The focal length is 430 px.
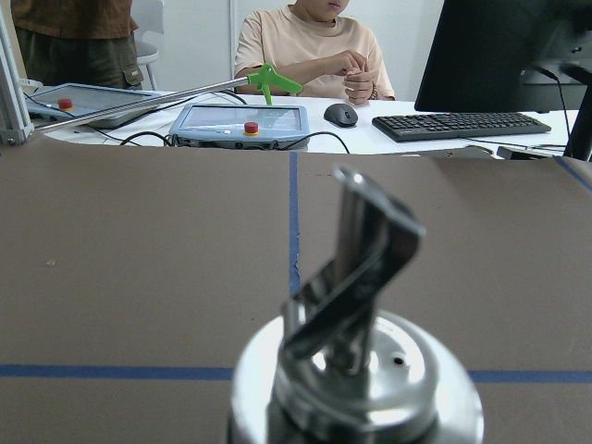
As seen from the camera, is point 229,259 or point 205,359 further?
point 229,259

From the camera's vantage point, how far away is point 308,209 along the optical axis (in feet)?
1.60

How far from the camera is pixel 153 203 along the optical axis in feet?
1.57

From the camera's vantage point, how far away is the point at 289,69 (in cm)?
132.4

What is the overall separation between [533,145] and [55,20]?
145.8cm

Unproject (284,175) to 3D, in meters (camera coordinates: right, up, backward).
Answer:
(-0.017, 0.060, -0.563)

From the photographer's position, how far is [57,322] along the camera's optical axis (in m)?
0.32

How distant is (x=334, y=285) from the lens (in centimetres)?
17.2

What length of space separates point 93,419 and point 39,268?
17.4 centimetres

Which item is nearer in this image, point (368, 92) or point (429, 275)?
point (429, 275)

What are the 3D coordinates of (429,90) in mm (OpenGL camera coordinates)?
(217, 214, -702)

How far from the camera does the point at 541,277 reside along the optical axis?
1.319 ft

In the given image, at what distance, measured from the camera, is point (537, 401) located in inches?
11.14

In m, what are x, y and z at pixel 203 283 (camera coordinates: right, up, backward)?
(-0.081, -0.054, -0.367)

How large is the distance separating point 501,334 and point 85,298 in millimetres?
332

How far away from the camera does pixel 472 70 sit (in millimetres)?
695

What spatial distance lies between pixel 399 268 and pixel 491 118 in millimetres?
1097

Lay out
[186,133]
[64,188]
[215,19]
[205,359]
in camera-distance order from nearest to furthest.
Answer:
[205,359] < [64,188] < [186,133] < [215,19]

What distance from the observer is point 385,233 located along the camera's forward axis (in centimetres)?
15.7

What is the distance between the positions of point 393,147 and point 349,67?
0.41 metres

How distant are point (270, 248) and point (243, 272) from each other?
4.5cm

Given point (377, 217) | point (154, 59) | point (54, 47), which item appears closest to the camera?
point (377, 217)

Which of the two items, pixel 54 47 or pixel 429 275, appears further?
pixel 54 47
